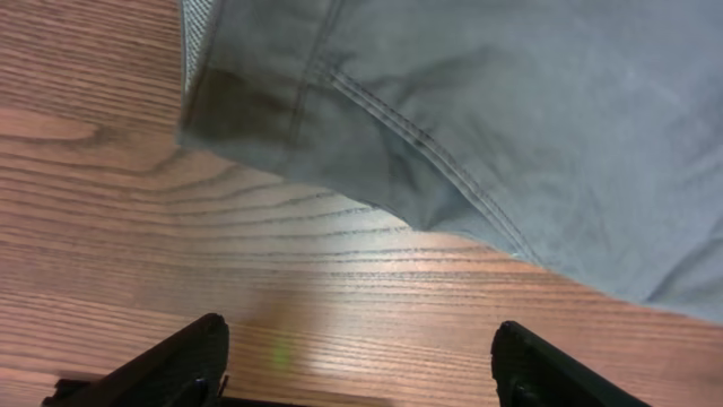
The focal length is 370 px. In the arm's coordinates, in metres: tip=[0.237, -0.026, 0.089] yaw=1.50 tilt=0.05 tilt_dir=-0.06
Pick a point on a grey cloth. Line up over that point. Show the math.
Grey cloth: at (508, 118)
Where the gripper would land: (362, 174)
Offset right in the picture: about 0.067 m
Offset up in the picture: about 0.029 m
Picture right, in the arm's axes = (cos(yaw), sin(yaw)) = (cos(1.50), sin(1.50)) = (0.071, 0.997)
Picture up, in the arm's axes = (-sin(yaw), cos(yaw)) = (-0.997, 0.071)
Move = offset right * picture right + offset up * picture up = 0.067 * (0.071, 0.997) + 0.029 * (-0.997, 0.071) = (-0.024, 0.069) m
Goal = tip + move = (0.237, -0.026) + (-0.024, 0.069) = (0.213, 0.043) m
Distance to move = sqrt((-0.024)^2 + 0.069^2) = 0.073 m
Lined up before moving (within 0.02 m)? 0.073 >= 0.02, so no
